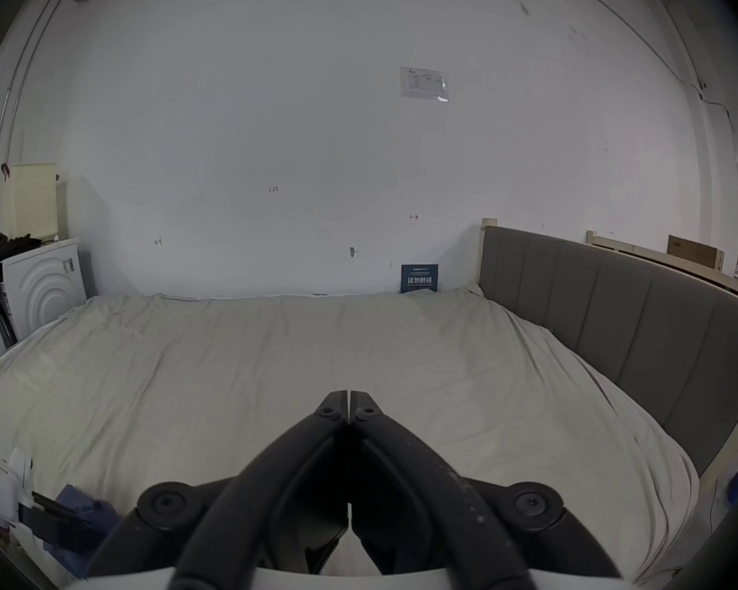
I need to know which is nearer the camera, the surface at (501, 129) or the surface at (440, 364).
the surface at (440, 364)

Say which is more distant from the camera: the surface at (308, 354) or the surface at (407, 186).
the surface at (407, 186)

The surface at (489, 169) is how far from the camera? Use cm.
108.6 centimetres

what is distance of the surface at (381, 229) to the camera
Use cm.
113.1 centimetres

